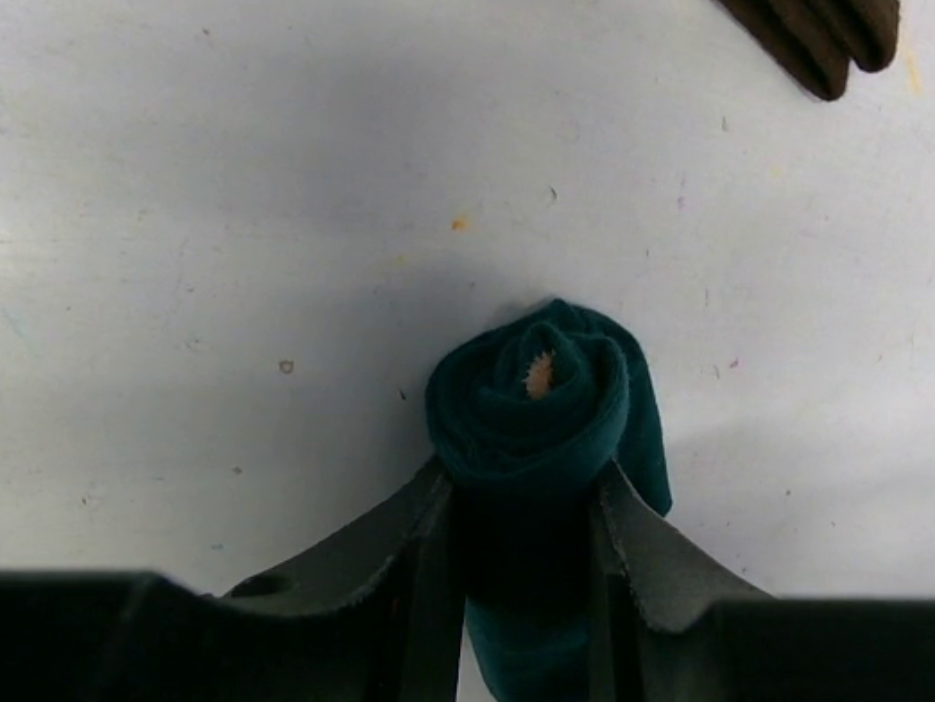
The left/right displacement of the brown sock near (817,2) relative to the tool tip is 0.06 metres to the right.
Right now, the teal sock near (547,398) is 0.02 metres from the gripper tips.
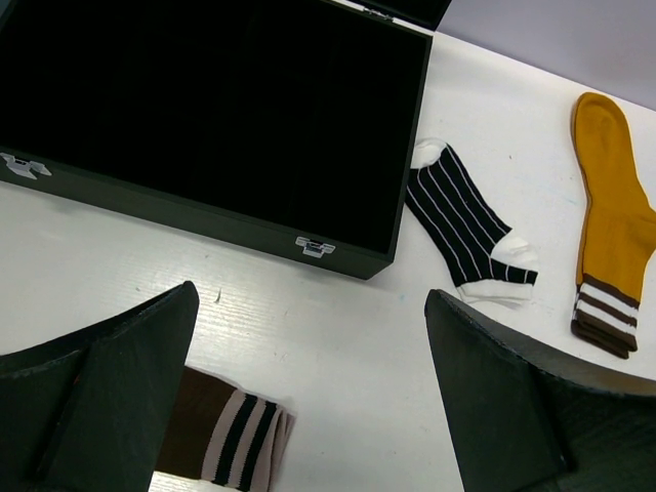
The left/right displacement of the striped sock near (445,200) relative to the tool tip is 0.13 metres to the right.
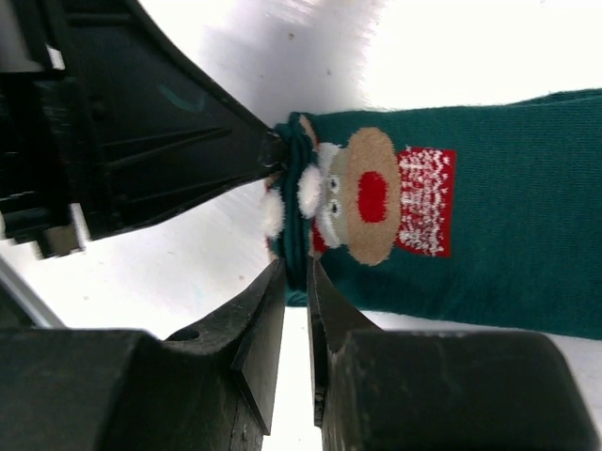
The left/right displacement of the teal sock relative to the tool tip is 0.06 metres to the right.
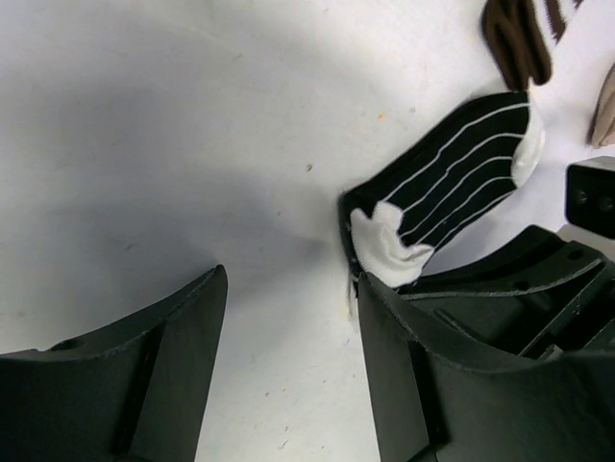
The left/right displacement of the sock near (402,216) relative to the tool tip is 0.05 metres to the right.
